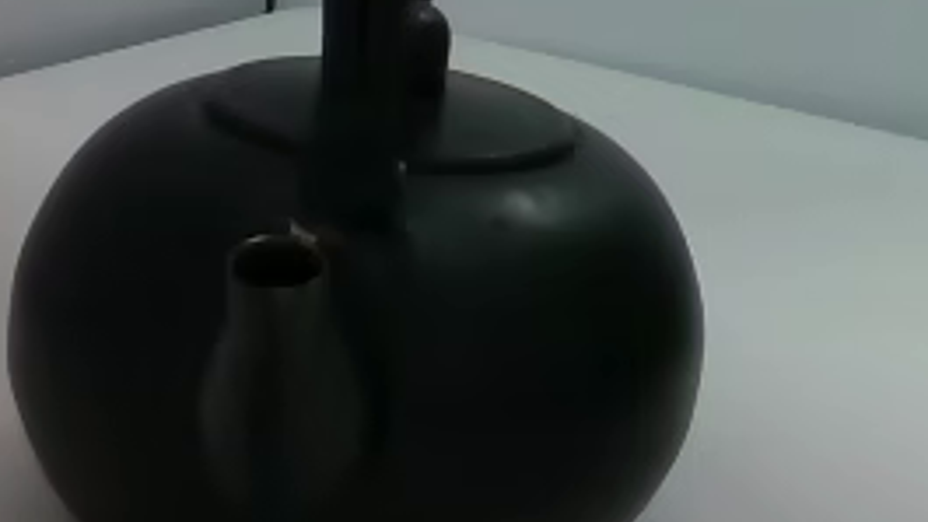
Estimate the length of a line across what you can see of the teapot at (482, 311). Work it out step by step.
True size ≈ 12.0 cm
Endpoints: (161, 91), (678, 446)
Apparent size = √((678 − 161)² + (446 − 91)²) = 627 px
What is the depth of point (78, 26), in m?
0.789
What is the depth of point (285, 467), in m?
0.343
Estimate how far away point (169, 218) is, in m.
0.379
